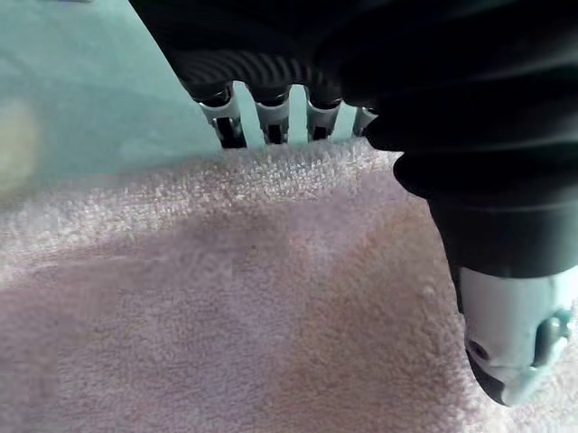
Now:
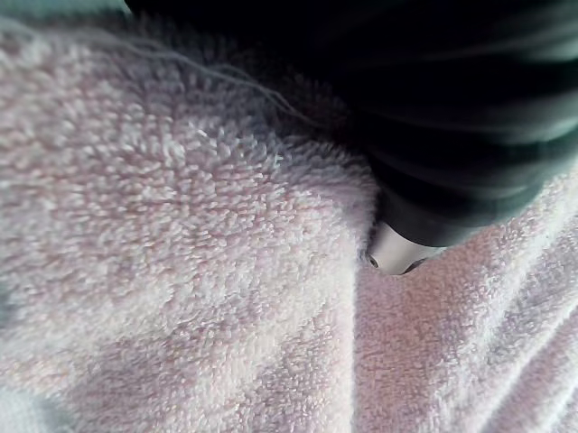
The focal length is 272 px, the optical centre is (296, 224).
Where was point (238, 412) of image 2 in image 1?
out of view
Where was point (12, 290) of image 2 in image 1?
out of view
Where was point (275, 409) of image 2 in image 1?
out of view
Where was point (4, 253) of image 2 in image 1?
out of view
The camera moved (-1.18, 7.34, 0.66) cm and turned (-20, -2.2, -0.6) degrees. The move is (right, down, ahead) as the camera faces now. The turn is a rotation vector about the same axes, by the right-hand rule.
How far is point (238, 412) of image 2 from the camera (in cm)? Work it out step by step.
Same point in image 1: out of view, so can't triangulate
Depth ≈ 8.6 cm
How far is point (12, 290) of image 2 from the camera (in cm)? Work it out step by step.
Same point in image 1: out of view, so can't triangulate
Depth ≈ 7.2 cm
